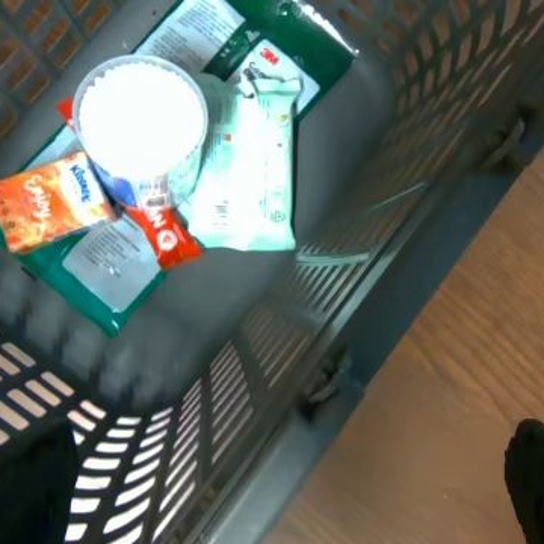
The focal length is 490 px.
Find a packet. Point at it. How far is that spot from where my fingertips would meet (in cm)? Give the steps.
Where the fingertips would meet: at (282, 445), depth ≈ 9.5 cm
Packet: at (50, 203), depth ≈ 34.7 cm
Ahead = object depth − fingertip depth = 34.7 − 9.5 = 25.2 cm
Right of the fingertips ≈ -16.7 cm
Down from the fingertips ≈ -8.2 cm
Total distance = √(ahead² + right² + down²) = √(25.2² + (-16.7)² + (-8.2)²) = 31.3 cm
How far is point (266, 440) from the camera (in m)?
0.15
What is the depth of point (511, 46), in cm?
22.2
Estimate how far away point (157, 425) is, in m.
0.34
